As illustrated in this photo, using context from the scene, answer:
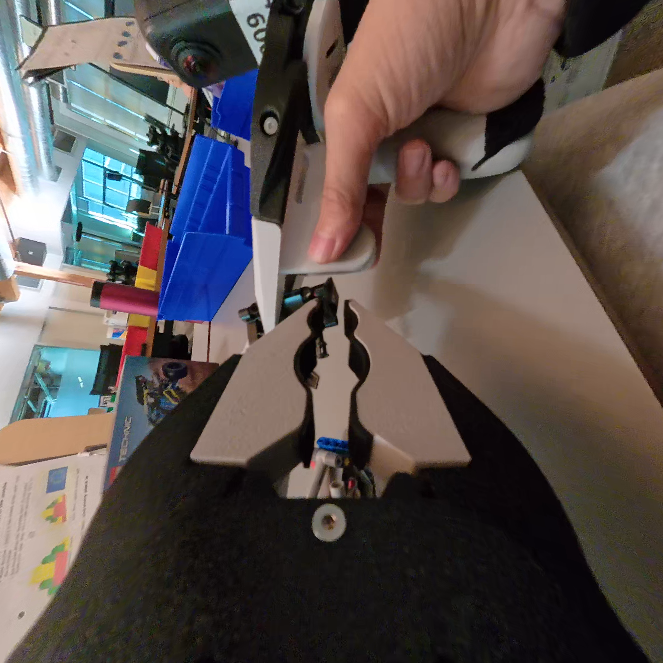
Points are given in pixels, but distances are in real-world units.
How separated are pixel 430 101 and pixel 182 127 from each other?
5.28 metres

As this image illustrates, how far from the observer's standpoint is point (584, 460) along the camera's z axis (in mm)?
106

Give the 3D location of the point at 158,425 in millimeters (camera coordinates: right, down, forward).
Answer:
(-45, 24, 72)

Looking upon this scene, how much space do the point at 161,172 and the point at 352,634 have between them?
4.29 m

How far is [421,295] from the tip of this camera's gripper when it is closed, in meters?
0.06

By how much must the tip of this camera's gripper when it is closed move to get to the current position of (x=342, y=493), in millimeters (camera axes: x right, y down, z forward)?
(6, 107, 7)

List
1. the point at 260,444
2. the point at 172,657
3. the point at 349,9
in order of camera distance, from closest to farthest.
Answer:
the point at 172,657 < the point at 260,444 < the point at 349,9

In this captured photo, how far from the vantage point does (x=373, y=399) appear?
0.08m

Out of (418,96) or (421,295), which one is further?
(421,295)

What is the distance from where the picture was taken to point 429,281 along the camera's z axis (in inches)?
6.85

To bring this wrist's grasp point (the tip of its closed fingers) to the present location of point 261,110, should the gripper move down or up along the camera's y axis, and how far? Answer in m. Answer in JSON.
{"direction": "up", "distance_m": 0.072}

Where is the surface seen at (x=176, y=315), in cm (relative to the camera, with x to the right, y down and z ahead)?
(-31.5, -3.3, 56.6)

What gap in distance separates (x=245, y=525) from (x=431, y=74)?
0.464 feet

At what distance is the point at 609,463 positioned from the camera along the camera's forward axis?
0.10 metres

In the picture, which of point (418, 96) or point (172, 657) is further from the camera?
point (418, 96)

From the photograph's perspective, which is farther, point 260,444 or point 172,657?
point 260,444

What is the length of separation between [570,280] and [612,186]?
0.313ft

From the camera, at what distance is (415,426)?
0.07 metres

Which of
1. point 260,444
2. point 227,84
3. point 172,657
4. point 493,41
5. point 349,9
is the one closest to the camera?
point 172,657

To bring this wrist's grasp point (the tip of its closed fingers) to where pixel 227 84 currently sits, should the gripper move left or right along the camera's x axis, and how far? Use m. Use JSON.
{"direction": "left", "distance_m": 0.182}

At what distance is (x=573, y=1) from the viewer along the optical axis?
90mm

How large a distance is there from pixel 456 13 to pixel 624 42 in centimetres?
114.6

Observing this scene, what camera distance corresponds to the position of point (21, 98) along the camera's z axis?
15.029 feet

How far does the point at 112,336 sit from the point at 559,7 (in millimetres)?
2667

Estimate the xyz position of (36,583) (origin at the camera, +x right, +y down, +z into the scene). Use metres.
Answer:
(-0.383, 0.328, 0.361)

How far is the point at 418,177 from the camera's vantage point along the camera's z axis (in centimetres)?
13.2

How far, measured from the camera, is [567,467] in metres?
0.11
